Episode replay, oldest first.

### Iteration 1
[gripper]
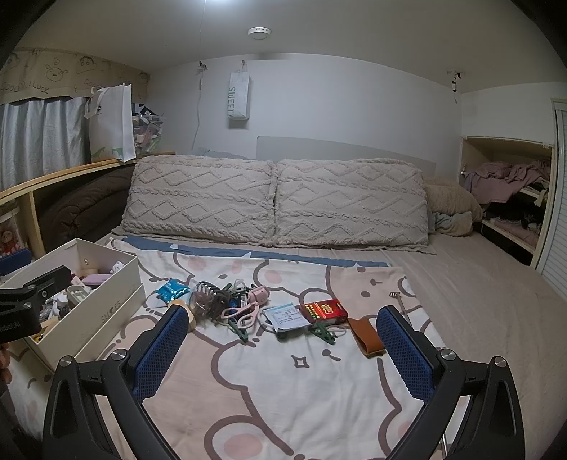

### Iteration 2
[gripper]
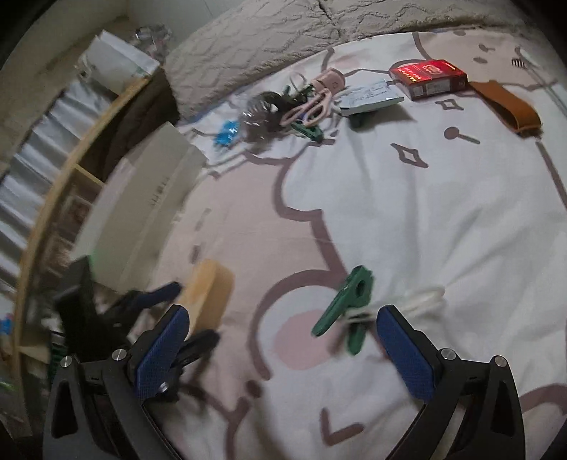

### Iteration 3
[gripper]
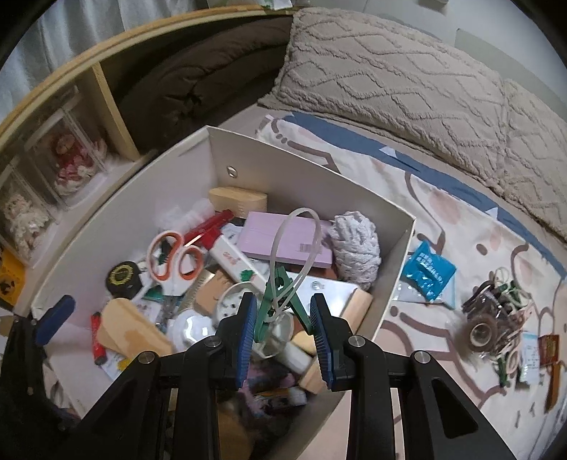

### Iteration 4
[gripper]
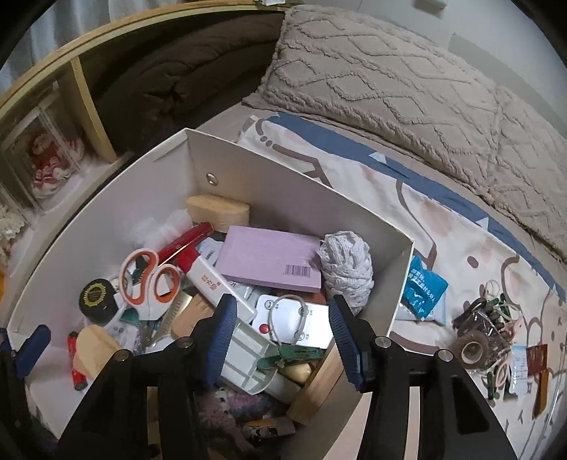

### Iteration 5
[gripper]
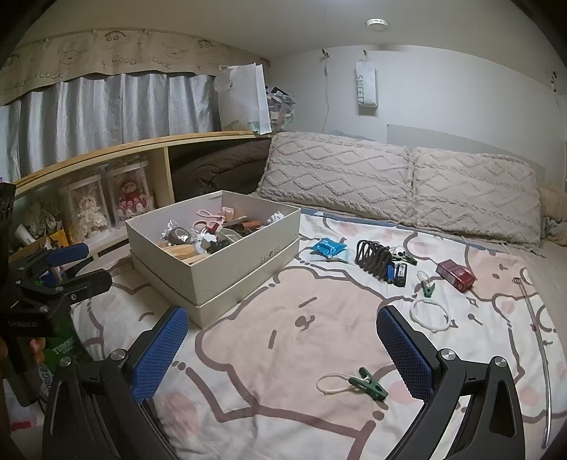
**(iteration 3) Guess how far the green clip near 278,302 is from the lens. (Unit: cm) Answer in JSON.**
{"result_cm": 12.3}

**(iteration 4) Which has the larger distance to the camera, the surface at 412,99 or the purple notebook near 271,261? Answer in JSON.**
{"result": "surface at 412,99"}

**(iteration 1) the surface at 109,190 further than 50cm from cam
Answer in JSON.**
{"result": true}

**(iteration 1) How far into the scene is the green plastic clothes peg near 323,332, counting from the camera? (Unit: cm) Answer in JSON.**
{"result_cm": 37.0}

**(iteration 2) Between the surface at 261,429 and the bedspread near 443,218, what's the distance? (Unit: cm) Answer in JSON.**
{"result_cm": 18.6}

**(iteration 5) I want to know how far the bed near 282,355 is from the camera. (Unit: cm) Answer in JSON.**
{"result_cm": 25.8}

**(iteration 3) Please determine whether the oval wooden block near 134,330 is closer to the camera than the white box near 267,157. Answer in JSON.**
{"result": true}

